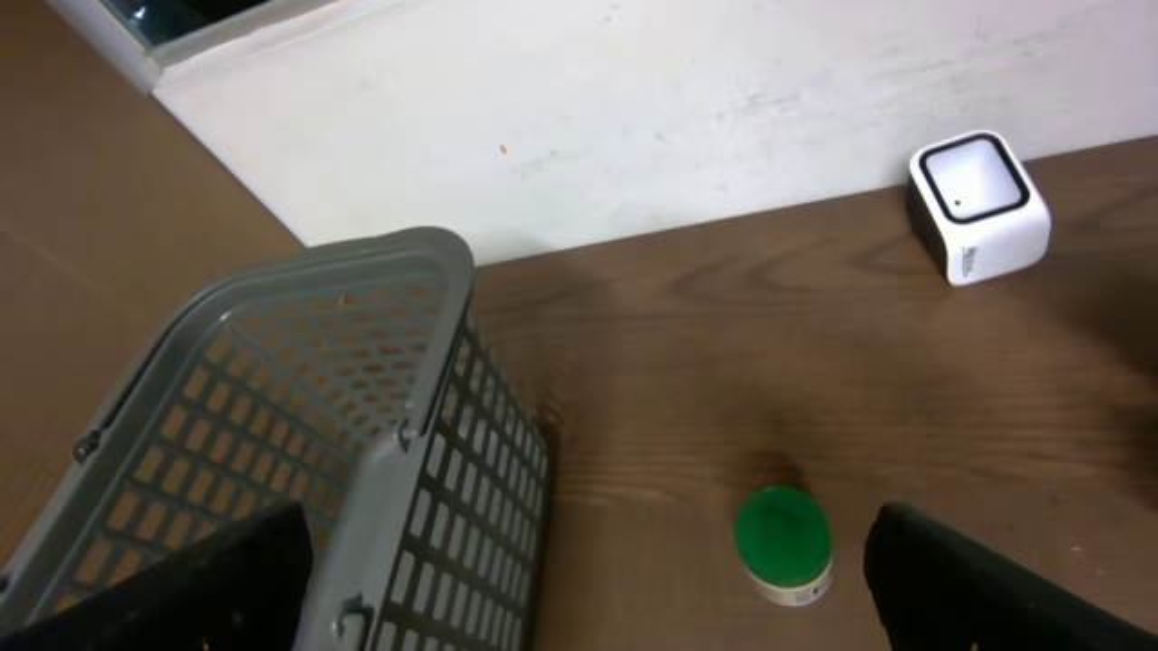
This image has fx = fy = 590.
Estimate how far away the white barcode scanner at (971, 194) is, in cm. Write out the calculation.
Real size ≈ 13.5 cm
Endpoints: (953, 138), (998, 273)
Apparent size = √((998 - 953)² + (273 - 138)²) = 142 px
Depth = focal length · real size / apparent size = 590 · 13.5 / 142 = 56.1 cm
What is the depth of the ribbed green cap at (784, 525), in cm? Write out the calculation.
Real size ≈ 6.8 cm
Endpoints: (784, 487), (784, 586)
Apparent size = 586 - 487 = 99 px
Depth = focal length · real size / apparent size = 590 · 6.8 / 99 = 40.5 cm
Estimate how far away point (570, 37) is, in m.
0.57
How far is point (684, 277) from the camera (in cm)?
69.0
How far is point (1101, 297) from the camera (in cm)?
51.2
